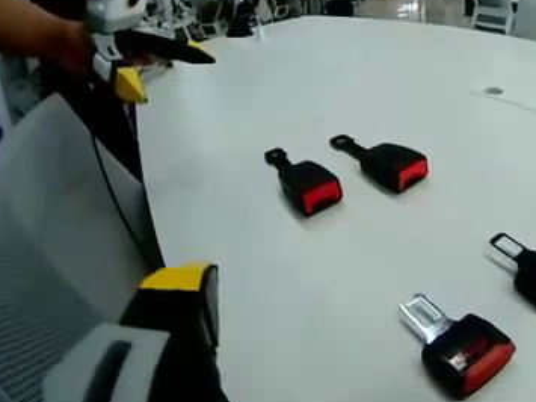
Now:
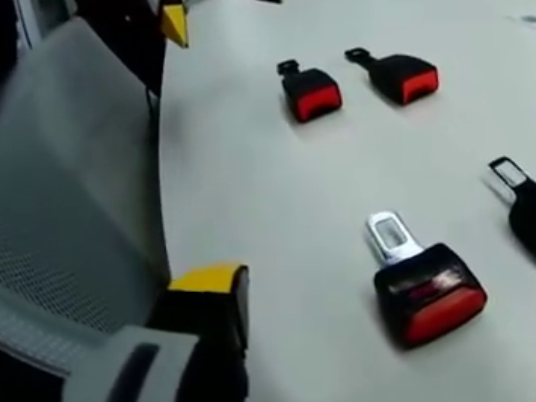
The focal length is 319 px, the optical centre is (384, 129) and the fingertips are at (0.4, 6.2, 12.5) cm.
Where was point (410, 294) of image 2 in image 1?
[460, 358]
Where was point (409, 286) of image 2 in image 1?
[455, 351]
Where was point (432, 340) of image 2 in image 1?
[478, 389]
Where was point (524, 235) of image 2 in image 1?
[531, 295]
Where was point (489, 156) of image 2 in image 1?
[488, 234]
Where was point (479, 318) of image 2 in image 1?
[511, 365]
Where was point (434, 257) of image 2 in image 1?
[468, 325]
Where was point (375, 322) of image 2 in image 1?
[428, 385]
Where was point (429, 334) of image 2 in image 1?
[477, 385]
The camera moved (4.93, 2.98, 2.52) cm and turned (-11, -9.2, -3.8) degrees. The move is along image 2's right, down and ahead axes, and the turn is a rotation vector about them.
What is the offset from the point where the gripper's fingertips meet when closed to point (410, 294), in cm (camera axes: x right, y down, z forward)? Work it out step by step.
Match in image 1: (460, 358)
Lens distortion: too large to triangulate
Estimated depth ≈ 13.9 cm
Right of the camera ≈ 1.3 cm
Down from the camera ≈ 8.0 cm
From the fingertips = (right, down, depth) - fingertips = (1.3, 8.0, 13.9) - (0.4, 6.2, 12.5) = (0.9, 1.8, 1.4) cm
Between the fingers? maybe
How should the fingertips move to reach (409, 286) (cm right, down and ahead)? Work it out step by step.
Match in image 1: (455, 351)
Lens distortion: too large to triangulate
Estimated depth ≈ 14.3 cm
Right of the camera ≈ 1.3 cm
Down from the camera ≈ 7.7 cm
From the fingertips = (right, down, depth) - fingertips = (1.3, 7.7, 14.3) - (0.4, 6.2, 12.5) = (0.9, 1.5, 1.8) cm
Between the fingers? no
